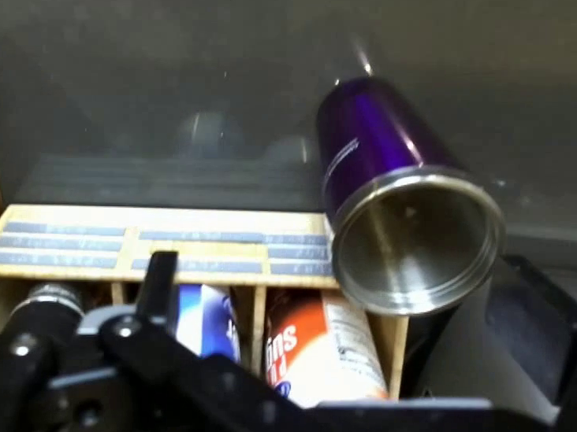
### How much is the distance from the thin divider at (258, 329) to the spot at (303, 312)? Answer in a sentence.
I'd say 1.3 inches.

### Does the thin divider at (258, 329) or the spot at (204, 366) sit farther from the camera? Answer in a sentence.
The thin divider at (258, 329) is further away.

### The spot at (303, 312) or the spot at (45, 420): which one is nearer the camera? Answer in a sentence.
The spot at (45, 420) is nearer the lens.

